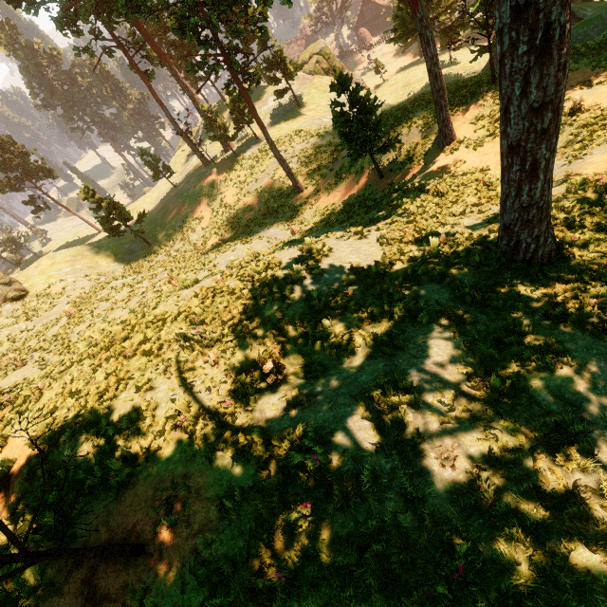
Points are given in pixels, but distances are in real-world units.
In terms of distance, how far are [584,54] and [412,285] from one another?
1741cm

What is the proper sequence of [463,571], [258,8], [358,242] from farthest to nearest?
1. [258,8]
2. [358,242]
3. [463,571]

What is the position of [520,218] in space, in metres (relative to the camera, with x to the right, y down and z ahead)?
(5.00, -1.96, 7.00)

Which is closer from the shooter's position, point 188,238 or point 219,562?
point 219,562

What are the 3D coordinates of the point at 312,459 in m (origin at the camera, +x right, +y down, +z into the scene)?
(0.14, 2.38, 4.63)

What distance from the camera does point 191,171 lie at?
45219 millimetres

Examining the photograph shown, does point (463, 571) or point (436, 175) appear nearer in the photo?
point (463, 571)

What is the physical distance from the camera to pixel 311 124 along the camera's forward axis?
35.5 meters

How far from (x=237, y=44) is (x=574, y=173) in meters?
24.0

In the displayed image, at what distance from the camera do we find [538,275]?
7465 mm

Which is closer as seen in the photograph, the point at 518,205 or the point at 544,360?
the point at 544,360

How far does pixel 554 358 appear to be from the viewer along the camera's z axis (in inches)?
226

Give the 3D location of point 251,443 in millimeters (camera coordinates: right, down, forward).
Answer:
(-927, 2508, 5441)

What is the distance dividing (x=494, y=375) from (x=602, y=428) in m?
1.74

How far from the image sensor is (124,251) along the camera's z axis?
37062 mm

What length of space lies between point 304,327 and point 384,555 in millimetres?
4653

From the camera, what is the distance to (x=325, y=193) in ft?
83.6

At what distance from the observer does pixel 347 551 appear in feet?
13.9

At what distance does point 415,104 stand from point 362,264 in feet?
63.0

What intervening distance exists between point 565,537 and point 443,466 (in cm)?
154

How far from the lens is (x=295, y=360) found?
712 centimetres

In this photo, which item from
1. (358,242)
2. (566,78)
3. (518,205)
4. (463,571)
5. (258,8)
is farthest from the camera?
(258,8)

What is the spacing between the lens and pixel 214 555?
179 inches
